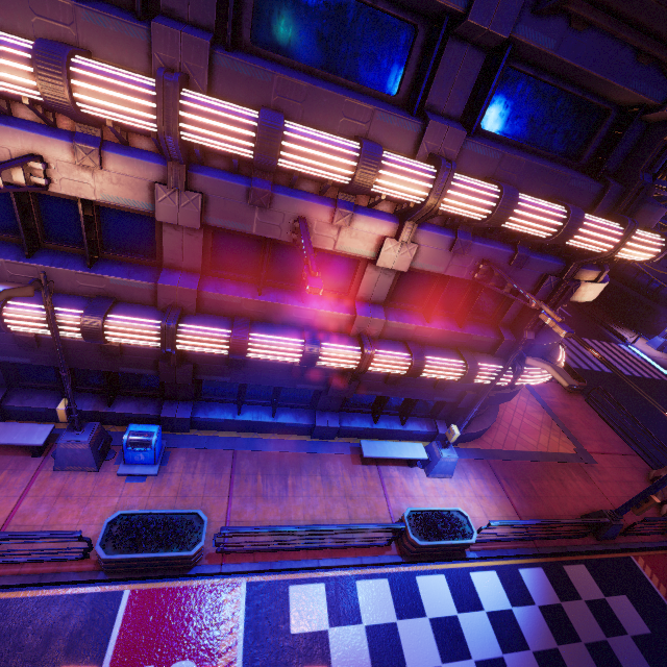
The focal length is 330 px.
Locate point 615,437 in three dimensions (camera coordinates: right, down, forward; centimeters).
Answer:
(1475, 543, 1745)

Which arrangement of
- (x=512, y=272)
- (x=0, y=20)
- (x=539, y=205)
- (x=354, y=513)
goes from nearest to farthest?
1. (x=0, y=20)
2. (x=539, y=205)
3. (x=512, y=272)
4. (x=354, y=513)

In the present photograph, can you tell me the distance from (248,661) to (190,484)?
435 centimetres

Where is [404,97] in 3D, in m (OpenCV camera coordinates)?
(1.47, -4.87, 6.88)

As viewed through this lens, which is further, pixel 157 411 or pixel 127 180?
pixel 157 411

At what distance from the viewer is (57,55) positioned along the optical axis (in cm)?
477

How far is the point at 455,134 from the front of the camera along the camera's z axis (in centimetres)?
682

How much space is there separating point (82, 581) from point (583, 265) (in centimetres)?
1498

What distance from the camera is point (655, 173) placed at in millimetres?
8336

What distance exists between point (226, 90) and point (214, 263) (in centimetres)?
381

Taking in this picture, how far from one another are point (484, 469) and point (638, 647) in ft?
19.2

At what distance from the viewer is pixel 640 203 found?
835cm

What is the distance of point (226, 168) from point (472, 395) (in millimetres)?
10461

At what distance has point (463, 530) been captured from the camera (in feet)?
32.8

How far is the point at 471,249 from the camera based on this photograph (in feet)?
28.2

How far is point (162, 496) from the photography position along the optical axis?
922cm

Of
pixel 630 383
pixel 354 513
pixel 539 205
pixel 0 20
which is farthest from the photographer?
pixel 630 383

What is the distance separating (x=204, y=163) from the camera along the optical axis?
673 cm

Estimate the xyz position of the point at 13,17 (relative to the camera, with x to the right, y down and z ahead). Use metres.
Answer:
(-4.88, -4.82, 5.08)

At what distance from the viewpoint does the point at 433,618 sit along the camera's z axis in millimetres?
8805

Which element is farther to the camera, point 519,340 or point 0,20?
point 519,340

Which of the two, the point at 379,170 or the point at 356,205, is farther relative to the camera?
the point at 356,205

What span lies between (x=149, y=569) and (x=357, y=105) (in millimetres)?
11018
